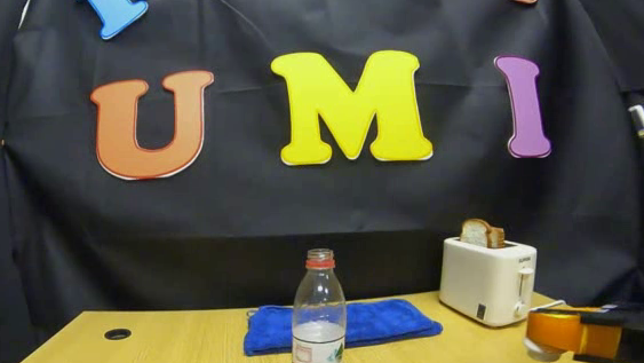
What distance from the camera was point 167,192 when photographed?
0.73 metres

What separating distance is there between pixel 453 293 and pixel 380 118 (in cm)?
44.0

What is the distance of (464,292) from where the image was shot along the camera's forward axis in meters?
0.65

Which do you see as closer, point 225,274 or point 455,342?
point 455,342

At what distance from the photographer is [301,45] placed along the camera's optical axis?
0.81 metres

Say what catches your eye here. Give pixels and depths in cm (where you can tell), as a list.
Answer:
- small white lid [531,350]
- white toaster [487,277]: 59.4 cm
- clear water bottle [319,326]

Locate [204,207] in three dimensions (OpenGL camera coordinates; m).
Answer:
(-0.247, -0.060, -0.740)

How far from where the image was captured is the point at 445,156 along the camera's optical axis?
80.1 cm

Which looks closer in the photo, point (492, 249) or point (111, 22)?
point (492, 249)

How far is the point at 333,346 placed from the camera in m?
0.33

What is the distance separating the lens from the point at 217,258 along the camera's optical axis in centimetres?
73.4

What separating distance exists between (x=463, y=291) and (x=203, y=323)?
52.3cm

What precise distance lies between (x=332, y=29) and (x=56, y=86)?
2.259 ft

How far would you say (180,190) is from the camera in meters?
0.74

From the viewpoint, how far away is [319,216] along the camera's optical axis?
0.77m

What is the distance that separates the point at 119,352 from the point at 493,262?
66.6 cm

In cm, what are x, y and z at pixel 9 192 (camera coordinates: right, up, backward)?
(-72.4, 0.9, -63.6)

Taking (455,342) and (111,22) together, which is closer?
(455,342)
